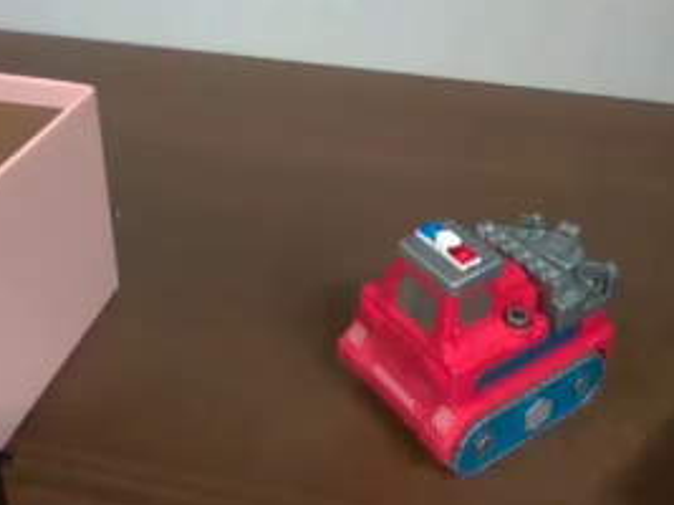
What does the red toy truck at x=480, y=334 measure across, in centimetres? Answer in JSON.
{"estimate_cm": 10.1}

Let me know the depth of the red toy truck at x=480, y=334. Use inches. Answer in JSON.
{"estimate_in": 11.3}

